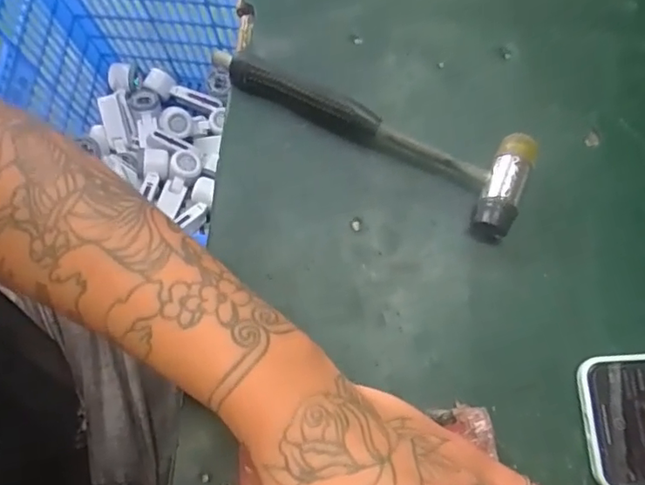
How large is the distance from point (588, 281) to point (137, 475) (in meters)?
0.365

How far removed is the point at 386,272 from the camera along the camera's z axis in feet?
1.134

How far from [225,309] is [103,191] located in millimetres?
91

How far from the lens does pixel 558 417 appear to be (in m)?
0.321

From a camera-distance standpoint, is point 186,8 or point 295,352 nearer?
point 295,352

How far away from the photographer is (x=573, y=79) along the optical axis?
37.5cm

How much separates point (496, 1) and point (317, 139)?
6.80 inches

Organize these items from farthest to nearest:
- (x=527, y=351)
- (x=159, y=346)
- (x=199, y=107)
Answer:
(x=199, y=107), (x=527, y=351), (x=159, y=346)

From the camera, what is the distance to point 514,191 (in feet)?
1.090

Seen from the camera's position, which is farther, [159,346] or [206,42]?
[206,42]

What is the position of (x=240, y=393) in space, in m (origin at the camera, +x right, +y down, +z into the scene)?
(-0.036, 0.065, 0.241)

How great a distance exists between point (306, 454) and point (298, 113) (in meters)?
0.215

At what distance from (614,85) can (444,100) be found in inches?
4.49

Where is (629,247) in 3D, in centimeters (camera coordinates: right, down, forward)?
(19.3, 0.3, 35.1)

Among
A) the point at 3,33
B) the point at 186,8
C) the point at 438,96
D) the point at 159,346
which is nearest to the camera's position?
the point at 159,346

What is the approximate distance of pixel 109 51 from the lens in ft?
3.641

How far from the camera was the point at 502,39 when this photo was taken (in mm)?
383

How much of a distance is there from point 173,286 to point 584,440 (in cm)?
24.3

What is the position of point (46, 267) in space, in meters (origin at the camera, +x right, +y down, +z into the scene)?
(-0.133, 0.012, 0.268)

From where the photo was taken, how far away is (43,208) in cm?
27.0

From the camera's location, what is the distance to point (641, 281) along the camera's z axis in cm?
34.3

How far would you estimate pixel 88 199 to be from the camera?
277 millimetres

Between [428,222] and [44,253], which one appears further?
[428,222]
